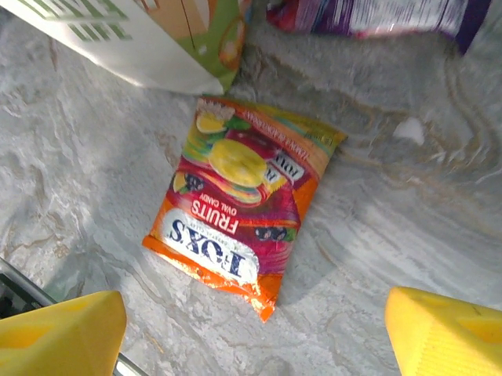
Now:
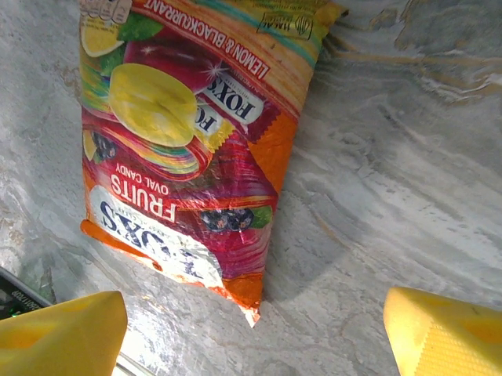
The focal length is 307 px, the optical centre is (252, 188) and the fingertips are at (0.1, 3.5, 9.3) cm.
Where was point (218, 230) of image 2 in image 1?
[263, 239]
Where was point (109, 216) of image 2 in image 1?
[178, 230]
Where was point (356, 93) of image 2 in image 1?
[347, 176]
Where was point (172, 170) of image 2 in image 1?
[242, 200]
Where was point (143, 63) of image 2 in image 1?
[236, 140]
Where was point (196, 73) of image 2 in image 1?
[267, 151]
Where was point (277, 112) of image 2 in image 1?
[310, 176]
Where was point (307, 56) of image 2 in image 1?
[328, 152]
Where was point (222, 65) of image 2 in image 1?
[282, 149]
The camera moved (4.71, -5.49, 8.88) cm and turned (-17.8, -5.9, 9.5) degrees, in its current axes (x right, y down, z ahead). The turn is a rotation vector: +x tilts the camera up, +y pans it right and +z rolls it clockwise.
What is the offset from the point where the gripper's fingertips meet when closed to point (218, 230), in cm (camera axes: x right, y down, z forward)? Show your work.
Match in image 1: (263, 239)
Lens distortion: small
Without the rotation = (263, 239) rotated by (17.8, 5.9, -9.5) degrees = (295, 138)
Parallax in y = 138 - 230 = -92 px
Pixels from centre = 138 - 188 = -50 px
Depth = (focal length * move down - pixels from centre * move ahead) / parallax = (307 * (-5.49) - (-50) * 8.88) / (-92) = (-1685.43 - (-444)) / (-92) = -1241.43 / (-92) = 13.5 cm
Right of the camera = (x - centre x) * depth / focal length = (218 - 252) * 13.5 / 307 = -1.5 cm
Down from the camera = (y - centre y) * depth / focal length = (230 - 188) * 13.5 / 307 = 1.8 cm
Offset = (right, down, depth) - fingertips = (-1.5, 1.8, 13.5) - (0.1, 3.5, 9.3) = (-1.6, -1.7, 4.2) cm
Between the fingers? no
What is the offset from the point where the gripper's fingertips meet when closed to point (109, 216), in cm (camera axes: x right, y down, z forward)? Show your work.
Match in image 1: (178, 230)
Lens distortion: small
Without the rotation = (178, 230) rotated by (17.8, 5.9, -9.5) degrees = (211, 143)
Parallax in x = 211 - 109 = 102 px
Pixels from centre = 211 - 252 = -41 px
Depth = (focal length * move right - pixels from centre * move ahead) / parallax = (307 * 4.71 - (-41) * 8.88) / 102 = (1445.97 - (-364.08)) / 102 = 1810.05 / 102 = 17.7 cm
Right of the camera = (x - centre x) * depth / focal length = (109 - 252) * 17.7 / 307 = -8.2 cm
Down from the camera = (y - centre y) * depth / focal length = (216 - 188) * 17.7 / 307 = 1.6 cm
Offset = (right, down, depth) - fingertips = (-8.2, 1.6, 17.7) - (0.1, 3.5, 9.3) = (-8.3, -1.9, 8.4) cm
Between the fingers? no
